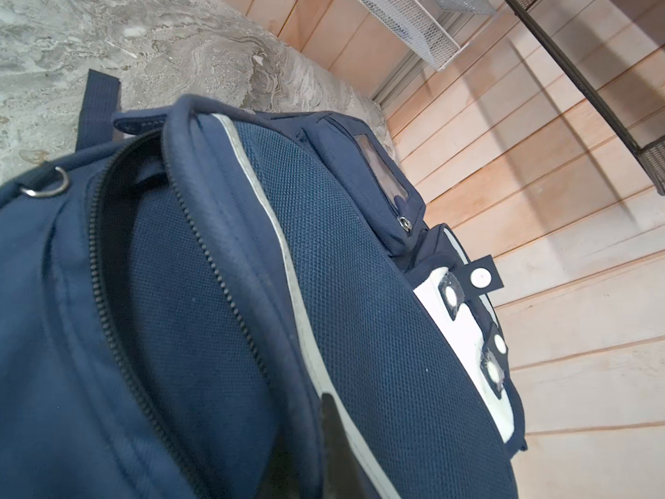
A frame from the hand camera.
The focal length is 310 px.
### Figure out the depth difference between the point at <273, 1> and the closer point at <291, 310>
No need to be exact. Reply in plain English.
437 millimetres.

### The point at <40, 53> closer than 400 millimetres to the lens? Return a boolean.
True

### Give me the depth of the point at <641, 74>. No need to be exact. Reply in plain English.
About 402 millimetres from the camera.

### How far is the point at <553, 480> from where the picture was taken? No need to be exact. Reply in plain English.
About 394 millimetres.

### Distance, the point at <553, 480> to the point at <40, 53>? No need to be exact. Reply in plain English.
Somewhere around 669 millimetres.

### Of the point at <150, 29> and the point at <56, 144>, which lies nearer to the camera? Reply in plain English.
The point at <56, 144> is nearer the lens.

